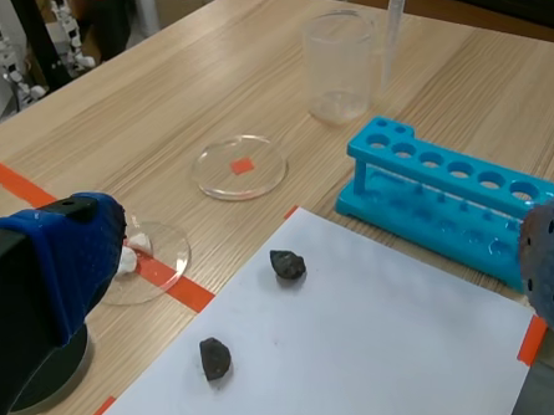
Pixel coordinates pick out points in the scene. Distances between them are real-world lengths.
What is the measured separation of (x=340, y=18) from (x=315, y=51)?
0.229ft

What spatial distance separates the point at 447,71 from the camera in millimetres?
589

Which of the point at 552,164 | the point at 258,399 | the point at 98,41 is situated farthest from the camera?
the point at 98,41

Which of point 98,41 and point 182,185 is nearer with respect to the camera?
point 182,185

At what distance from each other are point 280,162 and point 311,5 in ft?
1.26

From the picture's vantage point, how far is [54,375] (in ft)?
1.07

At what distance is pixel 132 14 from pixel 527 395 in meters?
2.56

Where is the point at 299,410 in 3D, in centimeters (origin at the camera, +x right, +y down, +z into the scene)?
(1.4, 12.9, 30.7)

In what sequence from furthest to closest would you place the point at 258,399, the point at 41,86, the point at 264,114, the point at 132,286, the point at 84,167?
1. the point at 41,86
2. the point at 264,114
3. the point at 84,167
4. the point at 132,286
5. the point at 258,399

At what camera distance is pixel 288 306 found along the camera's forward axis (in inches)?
14.36

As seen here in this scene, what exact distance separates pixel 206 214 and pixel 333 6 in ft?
1.51

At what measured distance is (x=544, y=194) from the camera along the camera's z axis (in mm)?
328

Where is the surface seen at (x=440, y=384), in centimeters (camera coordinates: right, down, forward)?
(10.5, 11.4, 31.5)

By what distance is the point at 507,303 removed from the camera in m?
0.35

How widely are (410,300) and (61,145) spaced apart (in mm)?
401

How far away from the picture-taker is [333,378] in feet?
1.06

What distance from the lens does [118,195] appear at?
0.47 meters

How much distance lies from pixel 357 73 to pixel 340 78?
0.02 m

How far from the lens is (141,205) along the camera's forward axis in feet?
1.49

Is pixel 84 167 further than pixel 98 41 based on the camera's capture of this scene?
No

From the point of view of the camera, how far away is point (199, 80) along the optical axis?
0.61 m

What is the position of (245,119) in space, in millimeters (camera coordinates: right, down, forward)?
(-35, -97, 544)

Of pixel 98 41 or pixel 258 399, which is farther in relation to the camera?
pixel 98 41
